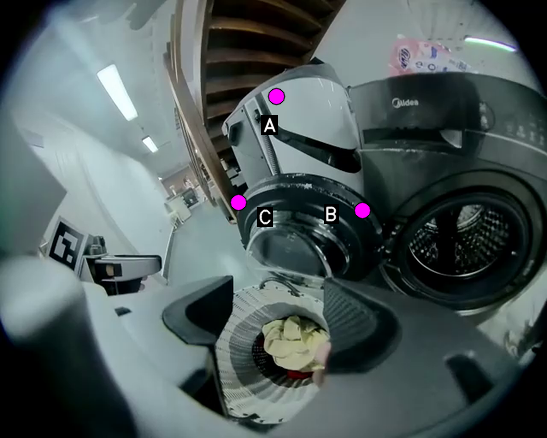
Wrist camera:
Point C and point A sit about 117.3 centimeters from each other.
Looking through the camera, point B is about 23.4 centimeters away.
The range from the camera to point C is 141.8 centimeters.
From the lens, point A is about 37.6 centimeters away.
